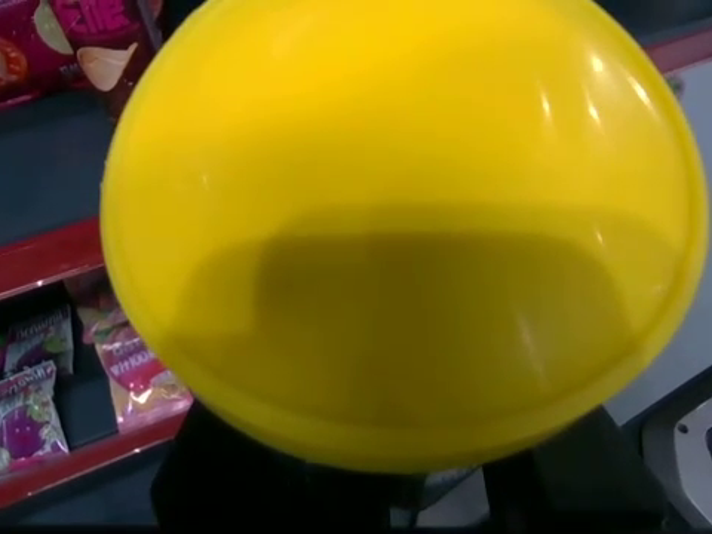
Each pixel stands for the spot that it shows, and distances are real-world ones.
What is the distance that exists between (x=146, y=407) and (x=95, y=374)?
10.7 centimetres

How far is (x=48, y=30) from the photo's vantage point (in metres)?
0.431

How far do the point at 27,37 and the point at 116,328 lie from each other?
0.431 meters

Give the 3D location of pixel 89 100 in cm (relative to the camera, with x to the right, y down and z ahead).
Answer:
(-26.2, -16.4, 46.9)

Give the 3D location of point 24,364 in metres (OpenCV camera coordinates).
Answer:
(-0.508, 0.149, 0.722)

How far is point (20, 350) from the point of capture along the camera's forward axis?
73.6cm

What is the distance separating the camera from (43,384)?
0.683 m

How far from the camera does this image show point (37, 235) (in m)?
0.367

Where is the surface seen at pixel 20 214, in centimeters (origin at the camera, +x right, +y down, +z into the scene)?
(-27.1, -4.2, 38.1)

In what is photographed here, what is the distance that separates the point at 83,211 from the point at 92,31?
13.3 centimetres

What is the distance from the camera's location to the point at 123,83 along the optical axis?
371 mm

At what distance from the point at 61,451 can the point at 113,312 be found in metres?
0.213

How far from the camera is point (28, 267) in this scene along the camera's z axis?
369mm

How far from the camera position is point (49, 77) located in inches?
18.00

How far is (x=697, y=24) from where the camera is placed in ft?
1.800

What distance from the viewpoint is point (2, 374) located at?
694mm
